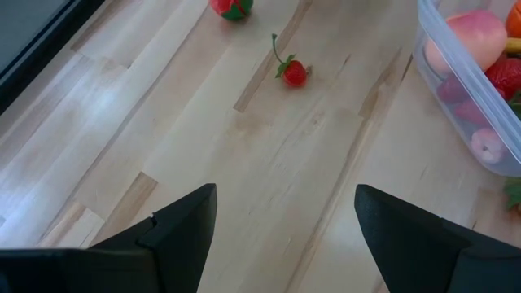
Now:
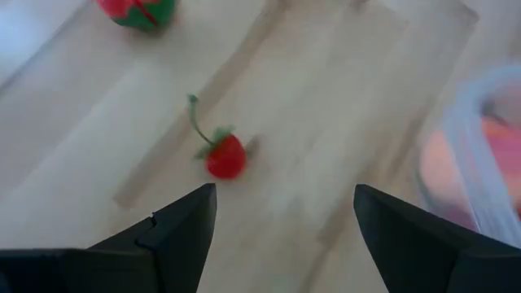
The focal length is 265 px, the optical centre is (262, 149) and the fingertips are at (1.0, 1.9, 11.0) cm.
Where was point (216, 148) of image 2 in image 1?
[288, 66]
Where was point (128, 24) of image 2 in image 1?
[227, 17]
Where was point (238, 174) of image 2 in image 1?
[302, 84]
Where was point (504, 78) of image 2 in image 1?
out of view
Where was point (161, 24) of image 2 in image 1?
[247, 14]
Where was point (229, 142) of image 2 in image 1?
[295, 64]
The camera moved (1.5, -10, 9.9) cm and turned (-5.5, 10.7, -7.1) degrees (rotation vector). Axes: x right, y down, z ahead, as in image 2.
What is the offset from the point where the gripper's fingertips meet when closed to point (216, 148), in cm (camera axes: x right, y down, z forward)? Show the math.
In image 1: (288, 66)
Lens distortion: small
Corrected for the turn = (288, 66) rotated by (5.5, -10.7, 7.1) degrees = (251, 38)
Shift in y = 38 - 148 = -110 px
Pixels from centre = 38 - 149 = -111 px
Depth = (focal length × move down - pixels from centre × move ahead) / shift = (265 × (-10) - (-111) × 9.9) / (-110) = (-2650 - (-1098.9)) / (-110) = -1551.1 / (-110) = 14.1 cm
Right of the camera = (x - centre x) × depth / focal length = (216 - 262) × 14.1 / 265 = -2.4 cm
Down from the camera = (y - centre y) × depth / focal length = (148 - 149) × 14.1 / 265 = -0.1 cm
From the fingertips = (right, down, depth) - fingertips = (-2.4, -0.1, 14.1) - (1.0, 1.9, 11.0) = (-3.4, -2.0, 3.1) cm
Would closing now pinch that exact spot? no
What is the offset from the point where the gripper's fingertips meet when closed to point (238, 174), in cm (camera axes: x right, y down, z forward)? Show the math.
In image 1: (302, 84)
Lens distortion: small
Corrected for the turn = (302, 84) rotated by (5.5, -10.7, 7.1) degrees = (262, 60)
Shift in y = 60 - 174 = -114 px
Pixels from centre = 60 - 149 = -89 px
Depth = (focal length × move down - pixels from centre × move ahead) / shift = (265 × (-10) - (-89) × 9.9) / (-114) = (-2650 - (-881.1)) / (-114) = -1768.9 / (-114) = 15.5 cm
Right of the camera = (x - centre x) × depth / focal length = (238 - 262) × 15.5 / 265 = -1.4 cm
Down from the camera = (y - centre y) × depth / focal length = (174 - 149) × 15.5 / 265 = 1.5 cm
From the fingertips = (right, down, depth) - fingertips = (-1.4, 1.5, 15.5) - (1.0, 1.9, 11.0) = (-2.4, -0.4, 4.5) cm
Would closing now pinch that exact spot? no
